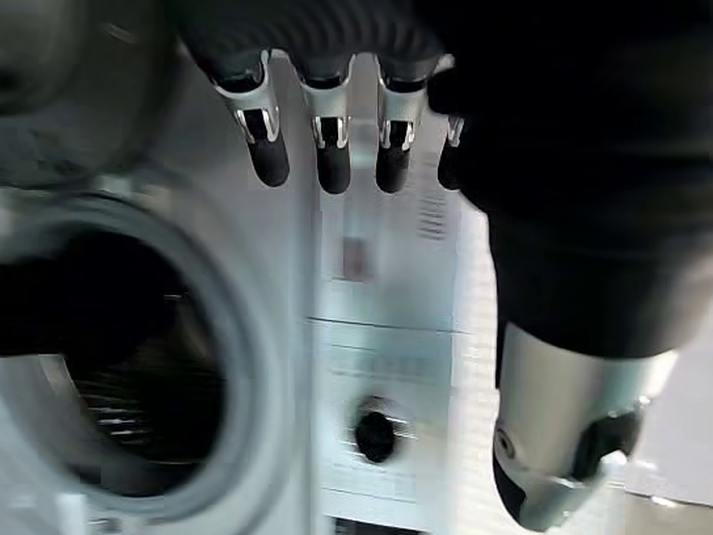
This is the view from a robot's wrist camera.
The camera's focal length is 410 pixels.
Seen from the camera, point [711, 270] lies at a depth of 57 mm.
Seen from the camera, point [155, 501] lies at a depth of 429 mm.
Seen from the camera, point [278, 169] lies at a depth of 180 mm.
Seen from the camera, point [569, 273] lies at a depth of 63 mm.
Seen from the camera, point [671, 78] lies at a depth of 44 mm.
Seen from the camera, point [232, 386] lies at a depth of 387 mm.
